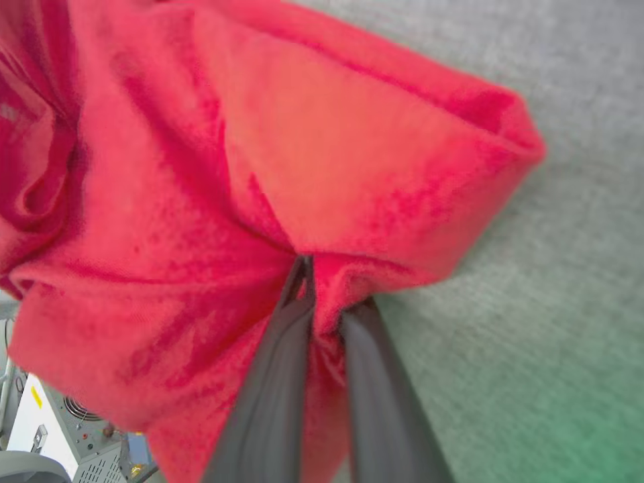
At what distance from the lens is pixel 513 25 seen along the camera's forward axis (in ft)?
0.227

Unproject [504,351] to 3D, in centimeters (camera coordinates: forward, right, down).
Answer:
(7.4, 4.1, 2.5)

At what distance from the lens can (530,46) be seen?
0.068 metres

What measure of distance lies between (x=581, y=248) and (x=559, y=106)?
0.030m

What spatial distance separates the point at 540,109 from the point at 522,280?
3.7cm

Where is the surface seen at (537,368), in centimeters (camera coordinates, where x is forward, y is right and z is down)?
(7.0, 4.7, 2.8)

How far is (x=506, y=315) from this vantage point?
0.073 metres

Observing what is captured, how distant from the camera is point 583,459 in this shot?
6.7 centimetres

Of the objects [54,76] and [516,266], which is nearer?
[516,266]

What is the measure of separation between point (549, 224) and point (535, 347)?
1.06 inches

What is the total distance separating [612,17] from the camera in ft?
0.200

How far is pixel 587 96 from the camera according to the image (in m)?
0.063

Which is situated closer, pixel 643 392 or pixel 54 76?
pixel 643 392

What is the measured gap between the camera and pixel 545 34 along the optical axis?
6.6cm

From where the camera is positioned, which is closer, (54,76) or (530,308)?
(530,308)

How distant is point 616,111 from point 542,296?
1.55 inches

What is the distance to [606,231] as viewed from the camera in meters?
0.063
